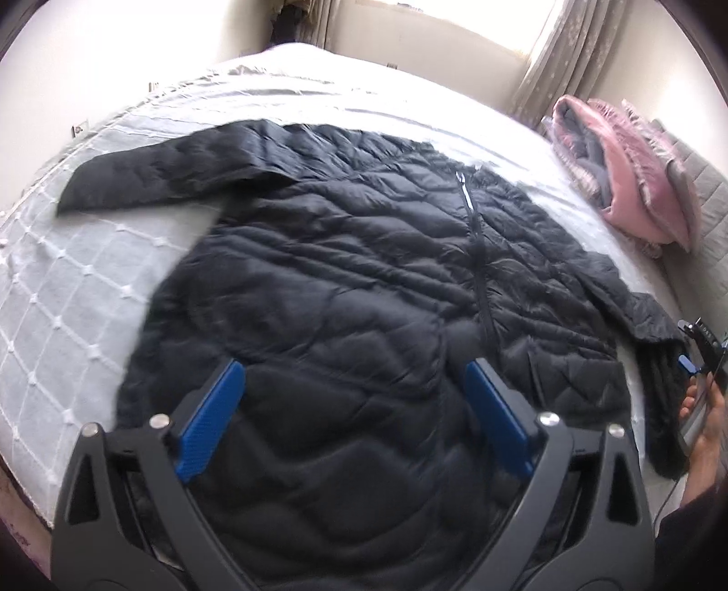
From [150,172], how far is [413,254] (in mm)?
338

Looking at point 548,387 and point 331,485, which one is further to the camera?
point 548,387

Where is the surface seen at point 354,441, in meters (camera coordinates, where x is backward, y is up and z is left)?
(-0.155, -0.093, 0.000)

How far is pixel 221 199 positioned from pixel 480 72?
2.363m

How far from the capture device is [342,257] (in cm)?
23.4

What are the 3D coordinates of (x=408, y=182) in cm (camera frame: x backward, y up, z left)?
(-35.2, 14.4, -7.4)

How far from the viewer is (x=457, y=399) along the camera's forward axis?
0.189m

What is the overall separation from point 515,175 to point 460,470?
70.1cm

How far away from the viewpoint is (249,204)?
0.262 meters

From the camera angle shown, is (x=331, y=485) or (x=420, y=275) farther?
(x=420, y=275)

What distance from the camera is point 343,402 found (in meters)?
0.162

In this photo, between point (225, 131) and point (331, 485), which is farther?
point (225, 131)

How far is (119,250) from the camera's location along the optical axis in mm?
213

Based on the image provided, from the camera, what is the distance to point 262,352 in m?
0.173

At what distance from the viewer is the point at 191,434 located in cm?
6.3

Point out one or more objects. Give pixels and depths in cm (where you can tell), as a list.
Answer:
- large black quilted puffer jacket (345, 272): 23.0 cm
- white quilted cover (68, 299)

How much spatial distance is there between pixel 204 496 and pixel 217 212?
0.259 m

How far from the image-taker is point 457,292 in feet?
0.818
